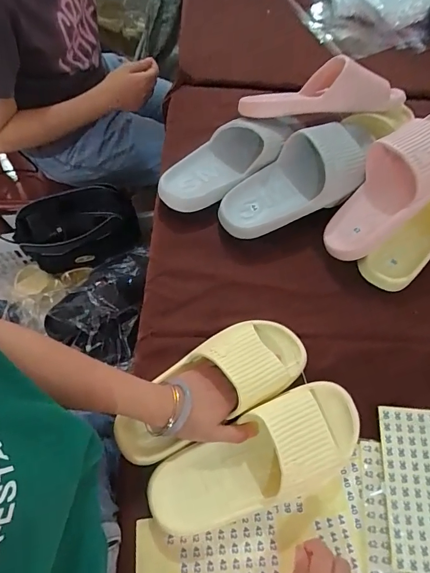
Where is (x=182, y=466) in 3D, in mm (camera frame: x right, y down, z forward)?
(-37, 204, 439)

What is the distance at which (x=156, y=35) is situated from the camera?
1273 millimetres

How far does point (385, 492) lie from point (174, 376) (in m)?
0.28

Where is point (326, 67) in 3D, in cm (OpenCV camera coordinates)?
(18.8, -37.0, 65.4)

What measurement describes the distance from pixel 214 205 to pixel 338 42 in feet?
2.10

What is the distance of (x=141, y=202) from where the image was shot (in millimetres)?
1083

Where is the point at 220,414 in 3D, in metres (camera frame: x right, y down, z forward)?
(0.006, 0.145, 0.439)

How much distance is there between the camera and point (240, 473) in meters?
0.43

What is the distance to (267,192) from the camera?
604 millimetres

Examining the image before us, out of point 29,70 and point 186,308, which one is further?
point 29,70

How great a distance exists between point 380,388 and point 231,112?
500mm

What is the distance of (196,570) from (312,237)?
451mm

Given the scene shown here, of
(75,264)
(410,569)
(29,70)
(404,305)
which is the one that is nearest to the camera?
(410,569)

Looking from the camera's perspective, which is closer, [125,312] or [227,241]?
[227,241]

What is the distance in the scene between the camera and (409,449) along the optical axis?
472 millimetres

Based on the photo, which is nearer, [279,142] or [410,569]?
[410,569]

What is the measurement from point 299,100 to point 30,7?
0.47 m

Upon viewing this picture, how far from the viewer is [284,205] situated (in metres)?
0.58

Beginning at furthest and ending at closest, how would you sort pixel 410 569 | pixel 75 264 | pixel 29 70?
1. pixel 75 264
2. pixel 29 70
3. pixel 410 569

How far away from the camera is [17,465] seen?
0.24 meters

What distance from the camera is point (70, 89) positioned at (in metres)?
0.86

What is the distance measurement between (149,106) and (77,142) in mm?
237

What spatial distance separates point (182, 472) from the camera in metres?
0.44
